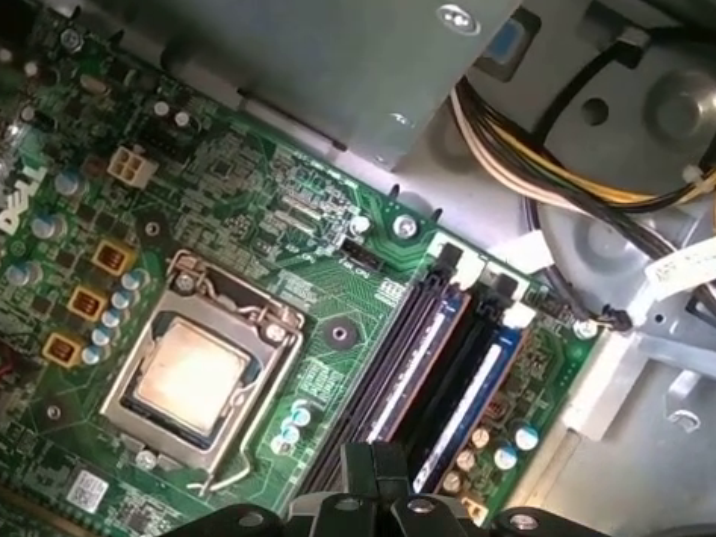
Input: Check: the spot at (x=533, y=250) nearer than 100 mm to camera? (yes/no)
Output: No
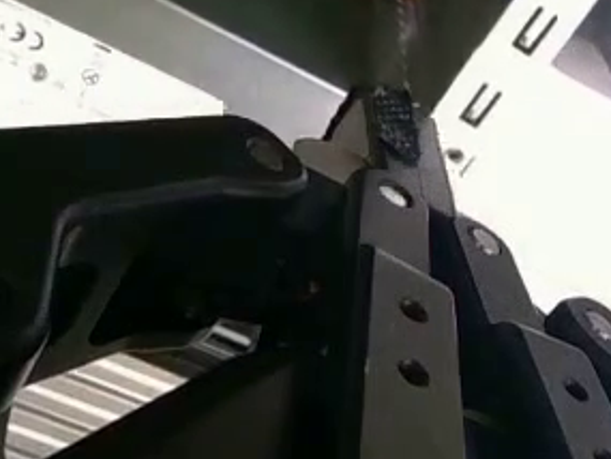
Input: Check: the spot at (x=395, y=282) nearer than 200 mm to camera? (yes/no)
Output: Yes
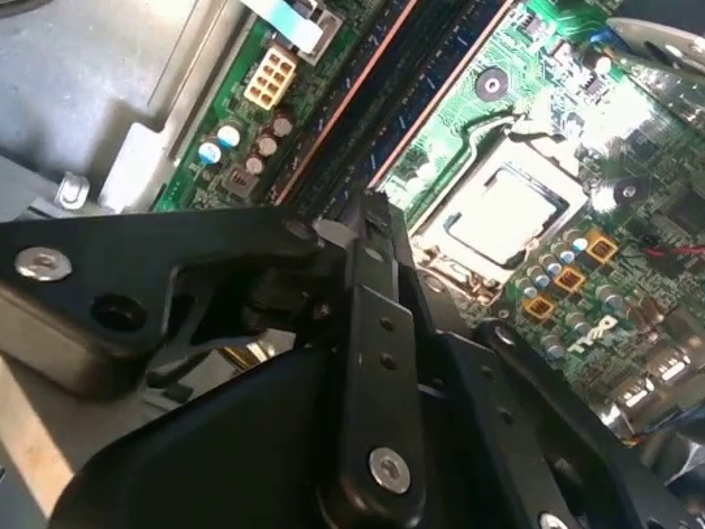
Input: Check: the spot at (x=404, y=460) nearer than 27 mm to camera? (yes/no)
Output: No
